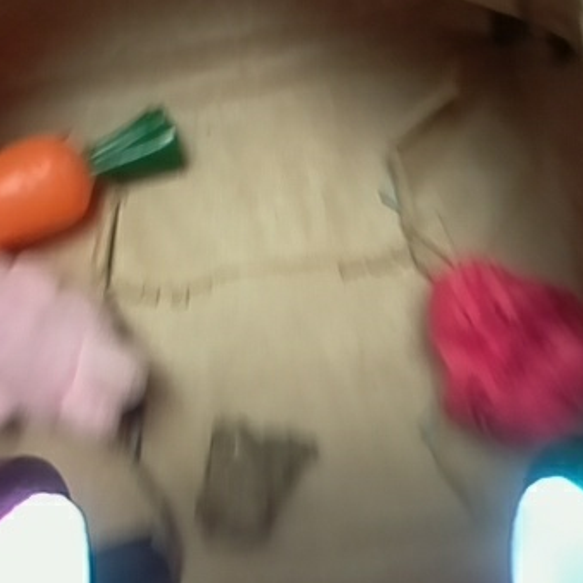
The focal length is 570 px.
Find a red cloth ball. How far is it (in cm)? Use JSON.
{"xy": [518, 348], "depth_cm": 14.5}
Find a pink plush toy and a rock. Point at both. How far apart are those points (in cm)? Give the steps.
Pink plush toy: pixel (36, 355), depth ≈ 16.1 cm
Rock: pixel (251, 477), depth ≈ 17.2 cm
Offset across the image ≈ 7.2 cm
Depth offset = 17.2 - 16.1 = 1.1 cm
Distance = √(offset across the image² + depth offset²) = √(7.2² + 1.1²) = 7.3 cm
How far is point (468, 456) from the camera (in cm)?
17.1
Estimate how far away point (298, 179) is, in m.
0.196
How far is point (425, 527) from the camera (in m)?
0.170
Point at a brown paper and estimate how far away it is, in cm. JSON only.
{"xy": [270, 219], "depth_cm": 19.4}
